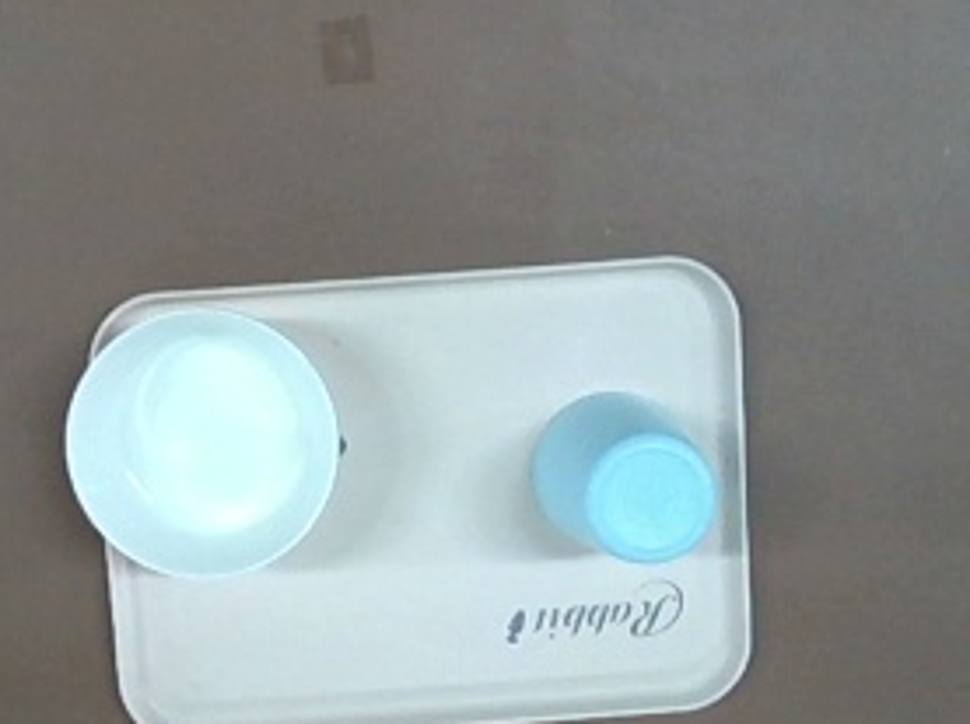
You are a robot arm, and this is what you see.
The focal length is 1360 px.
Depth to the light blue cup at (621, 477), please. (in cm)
55.9 centimetres

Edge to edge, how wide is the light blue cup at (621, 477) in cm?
6.3 centimetres

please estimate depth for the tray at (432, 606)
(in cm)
65.8 centimetres

